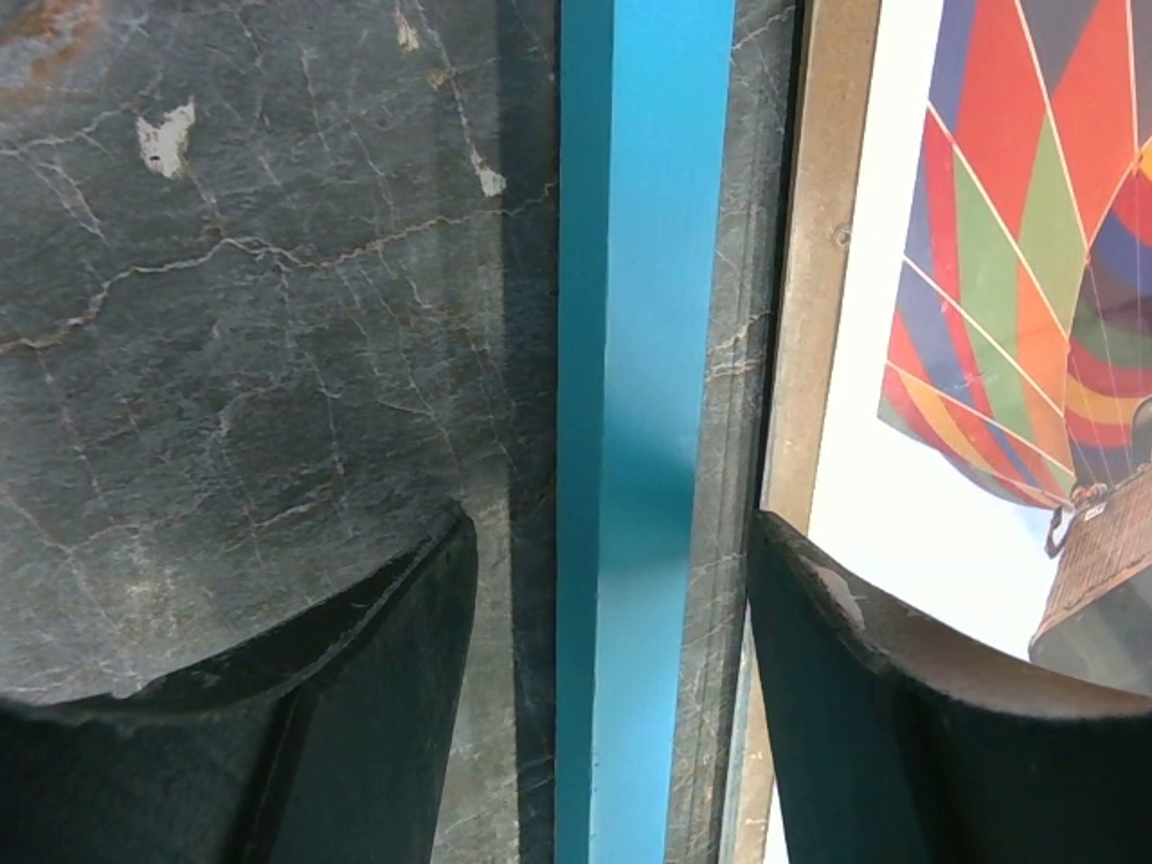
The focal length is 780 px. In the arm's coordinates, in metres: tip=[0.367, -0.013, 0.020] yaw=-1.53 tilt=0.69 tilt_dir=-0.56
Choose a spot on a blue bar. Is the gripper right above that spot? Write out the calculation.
Blue bar: at (645, 58)
Where the gripper would land: (607, 530)
Gap right in the picture ≈ 0.002 m
Gap up in the picture ≈ 0.081 m
Picture right, in the arm's axes = (cos(yaw), sin(yaw)) = (cos(-1.53), sin(-1.53)) = (0.041, -0.999)
Picture up, in the arm's axes = (-sin(yaw), cos(yaw)) = (0.999, 0.041)
Move = gap right · picture right + gap up · picture up = 0.002 · (0.041, -0.999) + 0.081 · (0.999, 0.041) = (0.081, 0.001) m
Goal = tip + move = (0.367, -0.013) + (0.081, 0.001) = (0.448, -0.012) m
Distance to move = √(0.081² + 0.001²) = 0.081 m
Lined up (within 0.02 m)? 0.081 ≥ 0.02, so no
